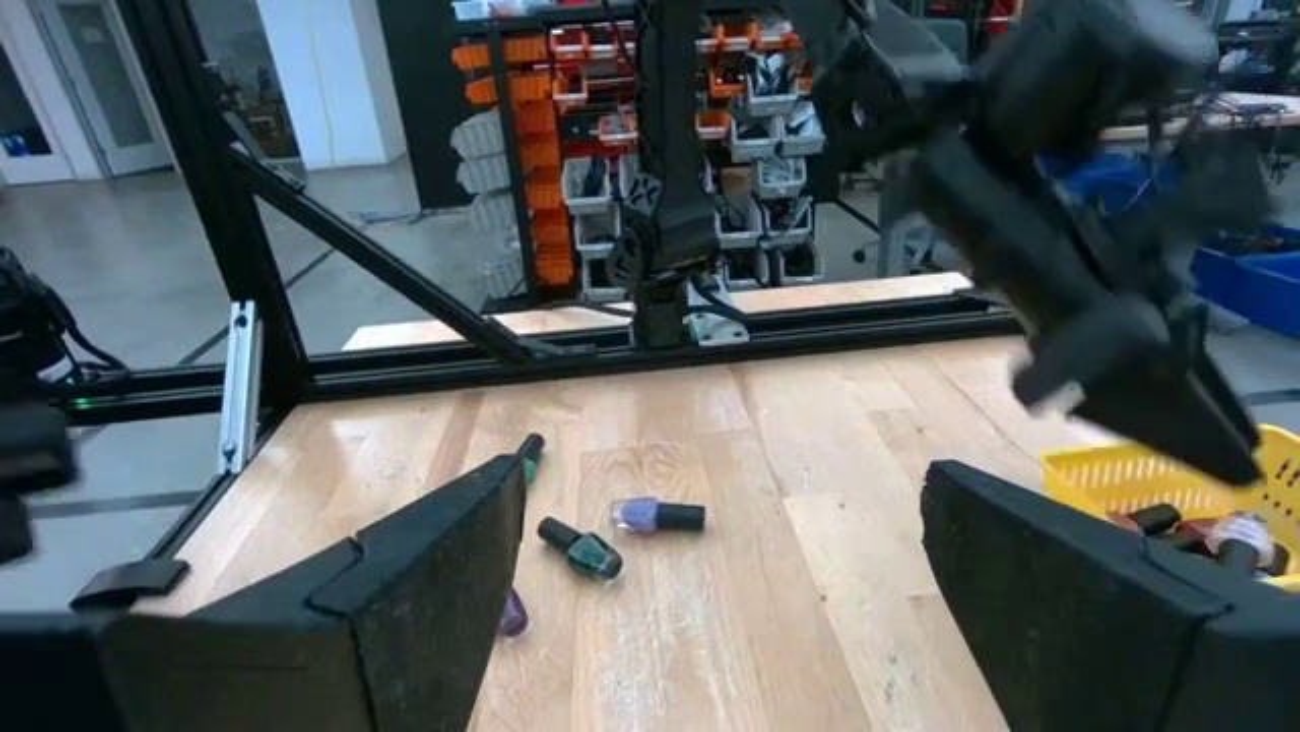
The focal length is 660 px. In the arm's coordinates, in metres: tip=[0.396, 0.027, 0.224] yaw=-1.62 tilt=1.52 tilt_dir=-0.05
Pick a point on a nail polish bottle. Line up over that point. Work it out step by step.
Nail polish bottle: at (594, 558)
Spot straight below the gripper: below the picture
Offset right in the picture: about -0.066 m
Offset up in the picture: about 0.223 m
Picture right, in the arm's axes = (cos(yaw), sin(yaw)) = (cos(-1.62), sin(-1.62)) = (-0.049, -0.999)
Picture up, in the arm's axes = (-sin(yaw), cos(yaw)) = (0.999, -0.049)
Move = offset right * picture right + offset up * picture up = -0.066 * (-0.049, -0.999) + 0.223 * (0.999, -0.049) = (0.226, 0.055) m
New position = tip + move = (0.396, 0.027) + (0.226, 0.055) = (0.622, 0.082) m
Length of the move = sqrt(0.226^2 + 0.055^2) = 0.233 m
Lined up already (within 0.02 m)? 0.233 >= 0.02, so no
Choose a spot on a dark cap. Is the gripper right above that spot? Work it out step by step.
Dark cap: at (679, 517)
Spot straight below the gripper: below the picture
Offset right in the picture: about -0.013 m
Offset up in the picture: about 0.258 m
Picture right, in the arm's axes = (cos(yaw), sin(yaw)) = (cos(-1.62), sin(-1.62)) = (-0.049, -0.999)
Picture up, in the arm's axes = (-sin(yaw), cos(yaw)) = (0.999, -0.049)
Move = offset right * picture right + offset up * picture up = -0.013 * (-0.049, -0.999) + 0.258 * (0.999, -0.049) = (0.258, 0.000) m
New position = tip + move = (0.396, 0.027) + (0.258, 0.000) = (0.654, 0.027) m
Length of the move = sqrt(0.258^2 + 0.000^2) = 0.258 m
Lined up (within 0.02 m)? 0.258 >= 0.02, so no
